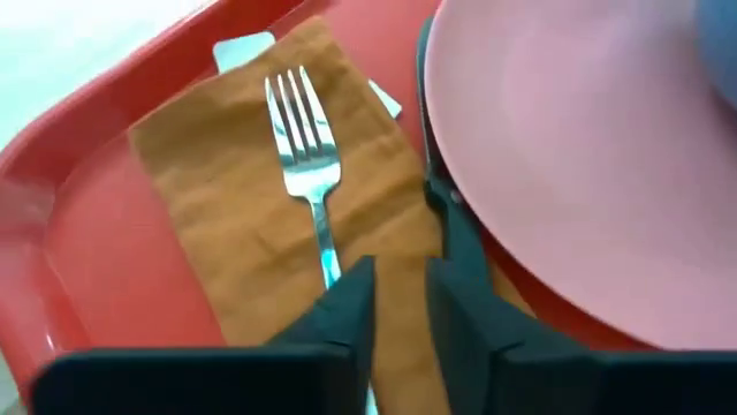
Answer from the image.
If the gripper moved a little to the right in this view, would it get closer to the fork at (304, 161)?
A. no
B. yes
A.
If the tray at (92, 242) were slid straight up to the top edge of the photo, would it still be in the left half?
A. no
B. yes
B.
